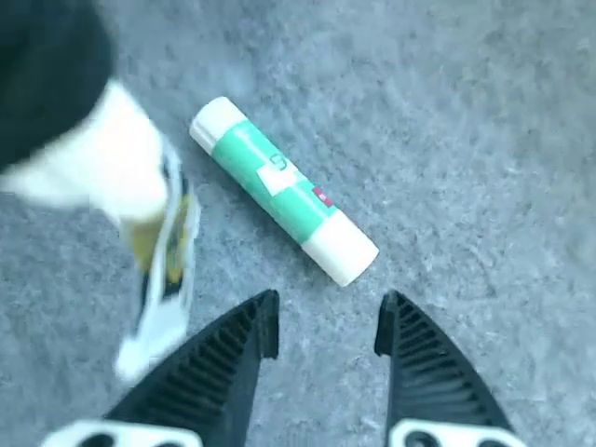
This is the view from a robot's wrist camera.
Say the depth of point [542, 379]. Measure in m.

Around 0.165 metres.

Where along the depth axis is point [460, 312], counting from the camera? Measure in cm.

Looks like 16.6 centimetres.

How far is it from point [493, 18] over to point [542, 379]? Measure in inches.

roughly 5.9 inches

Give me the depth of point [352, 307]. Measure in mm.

That's 165 millimetres.

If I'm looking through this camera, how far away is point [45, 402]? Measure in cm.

15.9 centimetres, roughly.

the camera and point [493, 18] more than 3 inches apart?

Yep

